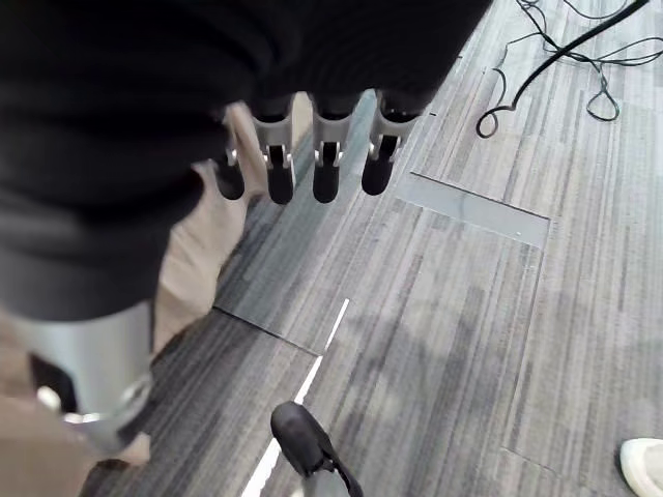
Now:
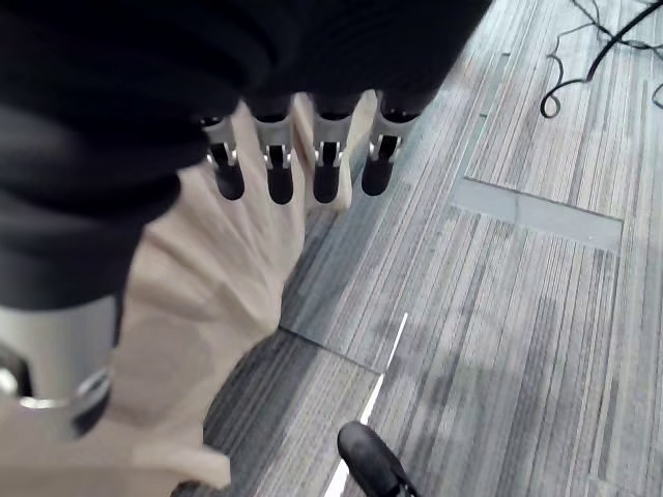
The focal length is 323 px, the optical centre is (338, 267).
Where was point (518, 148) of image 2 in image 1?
on the gripper
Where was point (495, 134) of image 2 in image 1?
on the gripper
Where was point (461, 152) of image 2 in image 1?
on the gripper
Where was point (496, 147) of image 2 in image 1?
on the gripper
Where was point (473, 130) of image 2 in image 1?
on the gripper
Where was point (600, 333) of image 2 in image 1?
on the gripper
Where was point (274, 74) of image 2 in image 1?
on the gripper
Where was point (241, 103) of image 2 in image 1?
on the gripper
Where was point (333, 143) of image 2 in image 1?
on the gripper
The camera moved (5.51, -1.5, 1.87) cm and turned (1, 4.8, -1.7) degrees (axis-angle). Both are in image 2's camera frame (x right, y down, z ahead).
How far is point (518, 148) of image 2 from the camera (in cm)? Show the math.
Match in image 1: it moves with the camera, so can't triangulate
Estimated depth ≈ 5.5 cm
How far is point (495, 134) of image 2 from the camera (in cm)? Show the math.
Match in image 1: it moves with the camera, so can't triangulate
Estimated depth ≈ 5.7 cm
